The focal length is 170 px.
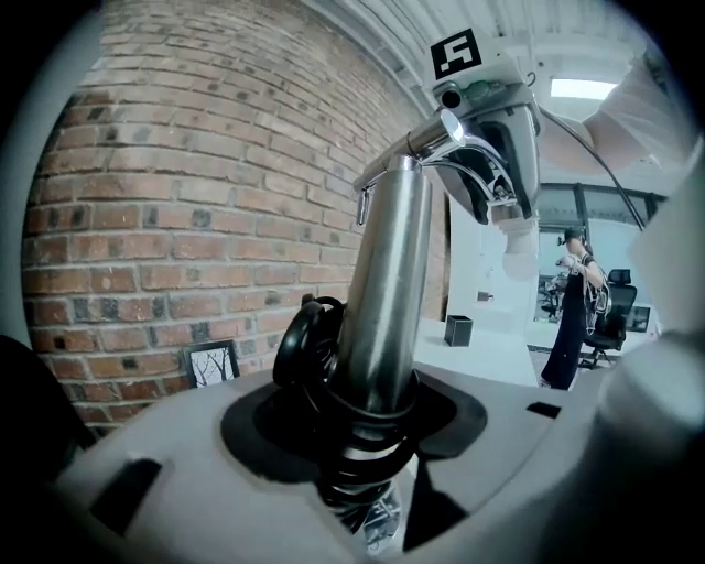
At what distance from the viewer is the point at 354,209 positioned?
57.3 centimetres

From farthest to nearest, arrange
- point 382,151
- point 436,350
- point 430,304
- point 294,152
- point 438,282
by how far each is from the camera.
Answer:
point 438,282 > point 430,304 > point 382,151 > point 436,350 > point 294,152

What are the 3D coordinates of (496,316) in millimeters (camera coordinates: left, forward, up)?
(-1200, 1134, -298)

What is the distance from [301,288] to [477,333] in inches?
34.90

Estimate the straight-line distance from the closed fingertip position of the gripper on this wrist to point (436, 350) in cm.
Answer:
62.4

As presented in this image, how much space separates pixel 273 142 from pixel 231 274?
1.169 ft

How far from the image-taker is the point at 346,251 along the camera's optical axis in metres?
0.562

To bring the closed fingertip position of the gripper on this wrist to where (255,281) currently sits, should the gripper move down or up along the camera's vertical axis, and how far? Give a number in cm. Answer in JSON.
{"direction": "up", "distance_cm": 5.3}

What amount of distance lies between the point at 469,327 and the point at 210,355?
0.843 meters

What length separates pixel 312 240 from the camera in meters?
0.462

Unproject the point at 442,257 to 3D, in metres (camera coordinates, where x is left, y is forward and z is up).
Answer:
(-0.806, 1.398, 0.218)

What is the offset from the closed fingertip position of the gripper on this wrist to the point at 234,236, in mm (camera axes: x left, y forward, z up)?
(269, 205, 152)

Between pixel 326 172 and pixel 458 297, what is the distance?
1.445m

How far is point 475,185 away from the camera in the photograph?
127 mm

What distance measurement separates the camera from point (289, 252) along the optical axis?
415 mm

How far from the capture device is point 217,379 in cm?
26.5

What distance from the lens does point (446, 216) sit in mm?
1483

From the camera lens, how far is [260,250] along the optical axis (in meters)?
0.361

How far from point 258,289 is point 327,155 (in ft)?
1.518

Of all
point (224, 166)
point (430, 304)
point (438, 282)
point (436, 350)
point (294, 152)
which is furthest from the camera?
point (438, 282)

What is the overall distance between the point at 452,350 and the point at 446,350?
0.078 ft

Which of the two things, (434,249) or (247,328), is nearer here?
(247,328)

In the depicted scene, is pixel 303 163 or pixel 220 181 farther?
pixel 303 163

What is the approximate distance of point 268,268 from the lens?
37.9 cm

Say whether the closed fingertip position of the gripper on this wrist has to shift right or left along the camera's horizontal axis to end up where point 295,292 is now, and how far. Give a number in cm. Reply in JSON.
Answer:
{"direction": "left", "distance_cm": 16.3}

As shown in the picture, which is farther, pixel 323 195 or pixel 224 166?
pixel 323 195

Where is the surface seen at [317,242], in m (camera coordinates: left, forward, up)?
(0.104, 0.478, 0.113)
